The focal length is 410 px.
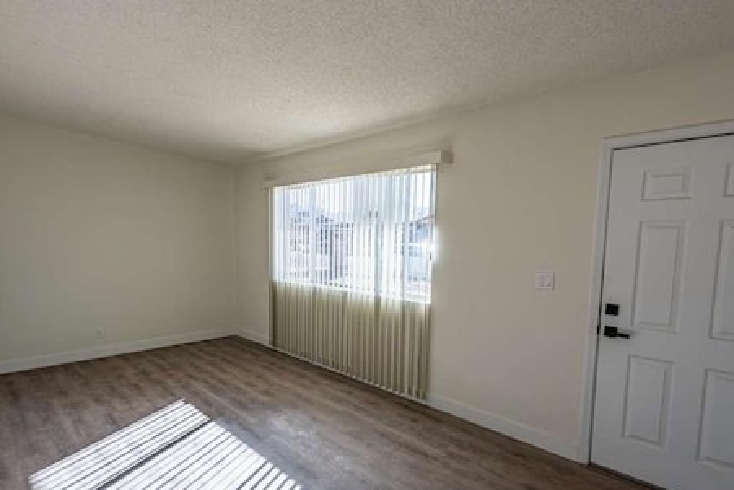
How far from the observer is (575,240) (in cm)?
283

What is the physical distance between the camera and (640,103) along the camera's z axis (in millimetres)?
2623

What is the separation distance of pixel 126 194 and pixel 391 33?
3981mm

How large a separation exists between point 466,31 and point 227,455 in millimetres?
2905

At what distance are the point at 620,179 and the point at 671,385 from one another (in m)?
1.25

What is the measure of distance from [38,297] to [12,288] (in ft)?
0.79

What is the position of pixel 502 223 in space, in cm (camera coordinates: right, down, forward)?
(99, -14, 316)

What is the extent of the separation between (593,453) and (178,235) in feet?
16.4

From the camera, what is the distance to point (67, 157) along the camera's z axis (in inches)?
172

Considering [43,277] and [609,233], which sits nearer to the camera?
[609,233]

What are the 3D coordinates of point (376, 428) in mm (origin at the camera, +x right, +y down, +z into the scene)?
(64, 1438, 3086)

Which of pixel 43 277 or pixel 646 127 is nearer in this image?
pixel 646 127

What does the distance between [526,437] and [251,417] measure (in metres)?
2.12

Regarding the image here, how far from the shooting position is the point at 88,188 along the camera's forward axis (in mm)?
4515

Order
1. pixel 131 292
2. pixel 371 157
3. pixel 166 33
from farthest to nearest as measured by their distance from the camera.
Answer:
pixel 131 292, pixel 371 157, pixel 166 33

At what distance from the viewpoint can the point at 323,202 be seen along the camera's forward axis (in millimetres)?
4527

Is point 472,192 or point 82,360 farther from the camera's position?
point 82,360

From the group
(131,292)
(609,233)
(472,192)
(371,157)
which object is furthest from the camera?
(131,292)

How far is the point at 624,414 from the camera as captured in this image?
8.56 feet

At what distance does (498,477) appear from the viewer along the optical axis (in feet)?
8.19

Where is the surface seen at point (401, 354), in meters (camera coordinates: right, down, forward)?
(0.30, 1.02, 3.76)

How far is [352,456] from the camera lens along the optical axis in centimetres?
266

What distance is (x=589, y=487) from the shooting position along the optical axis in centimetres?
245
